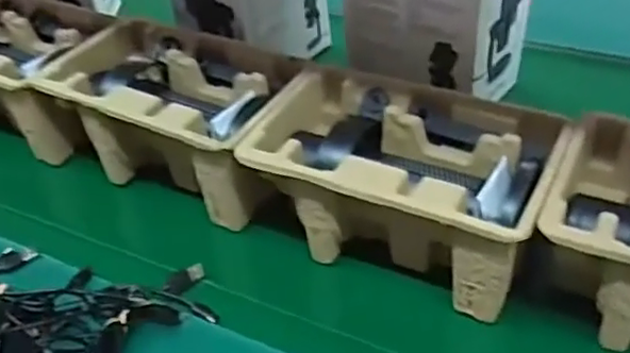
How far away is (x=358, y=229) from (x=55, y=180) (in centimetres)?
36.7

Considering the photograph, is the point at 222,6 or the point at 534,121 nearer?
the point at 534,121

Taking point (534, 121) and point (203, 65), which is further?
point (203, 65)

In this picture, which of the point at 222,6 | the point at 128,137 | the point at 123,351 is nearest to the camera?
the point at 123,351

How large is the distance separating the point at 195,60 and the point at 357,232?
0.23 m

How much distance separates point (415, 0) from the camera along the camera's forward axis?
0.65m

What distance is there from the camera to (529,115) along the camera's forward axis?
0.52 meters

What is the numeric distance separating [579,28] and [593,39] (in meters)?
0.03

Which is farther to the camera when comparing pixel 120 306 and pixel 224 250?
pixel 224 250

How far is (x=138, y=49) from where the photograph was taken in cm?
69.1

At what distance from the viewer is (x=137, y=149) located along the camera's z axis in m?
0.62

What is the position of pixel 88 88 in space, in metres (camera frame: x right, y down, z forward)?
(-0.211, -0.082, 0.632)

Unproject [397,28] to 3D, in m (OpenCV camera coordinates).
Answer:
(0.082, -0.147, 0.671)

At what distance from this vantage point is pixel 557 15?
111.1 centimetres

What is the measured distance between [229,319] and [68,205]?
0.29 m

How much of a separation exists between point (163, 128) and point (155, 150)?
8.4cm

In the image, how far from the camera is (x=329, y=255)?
0.55m

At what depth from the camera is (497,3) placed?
0.63m

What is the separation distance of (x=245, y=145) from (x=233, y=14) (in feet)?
0.77

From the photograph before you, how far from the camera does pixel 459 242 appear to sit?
1.543 feet

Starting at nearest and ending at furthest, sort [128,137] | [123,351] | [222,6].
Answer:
[123,351], [128,137], [222,6]

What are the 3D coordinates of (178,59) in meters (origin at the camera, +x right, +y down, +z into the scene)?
(-0.129, -0.111, 0.639)

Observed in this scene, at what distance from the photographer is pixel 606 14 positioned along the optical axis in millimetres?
1067
